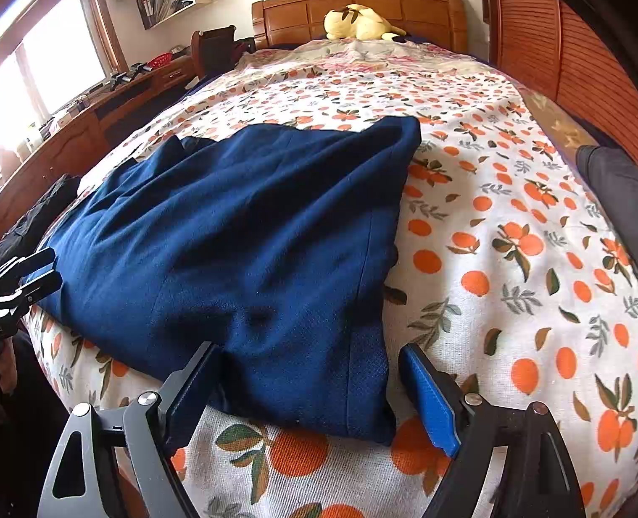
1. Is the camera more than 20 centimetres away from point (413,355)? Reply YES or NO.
NO.
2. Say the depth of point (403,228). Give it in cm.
19.5 centimetres.
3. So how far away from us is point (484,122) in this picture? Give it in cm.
34.2 centimetres.
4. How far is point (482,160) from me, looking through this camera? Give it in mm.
270 millimetres.
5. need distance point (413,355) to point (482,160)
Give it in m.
0.293 metres.
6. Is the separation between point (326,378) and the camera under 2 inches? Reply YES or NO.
NO.
